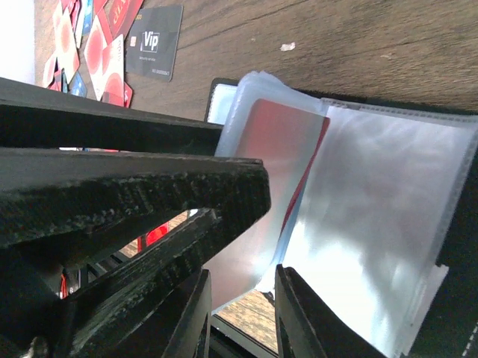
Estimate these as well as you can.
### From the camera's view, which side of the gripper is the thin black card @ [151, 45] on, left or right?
left

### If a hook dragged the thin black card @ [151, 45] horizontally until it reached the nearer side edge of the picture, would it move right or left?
left

